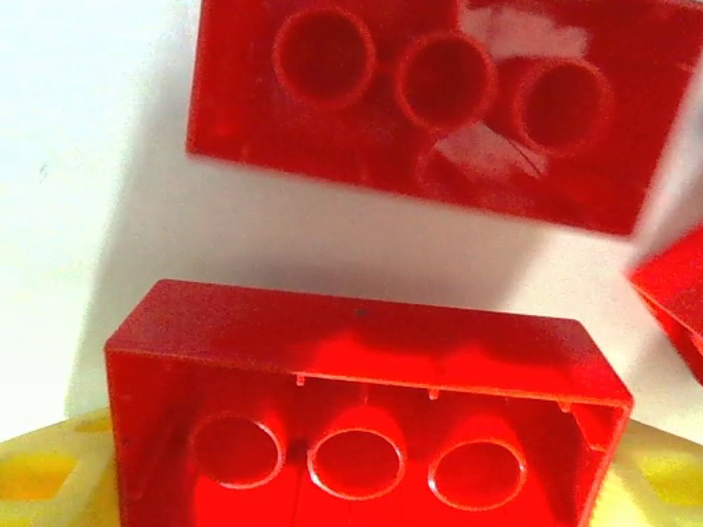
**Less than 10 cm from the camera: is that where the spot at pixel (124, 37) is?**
yes

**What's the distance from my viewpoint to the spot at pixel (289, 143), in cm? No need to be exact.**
That's 7 cm.

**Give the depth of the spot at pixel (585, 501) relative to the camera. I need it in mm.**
It's about 74 mm away.

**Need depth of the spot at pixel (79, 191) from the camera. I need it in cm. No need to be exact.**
Somewhere near 9 cm.

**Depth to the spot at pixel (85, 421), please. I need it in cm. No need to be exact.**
8 cm, roughly.

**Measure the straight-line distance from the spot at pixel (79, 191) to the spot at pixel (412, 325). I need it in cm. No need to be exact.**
Estimated: 6 cm.

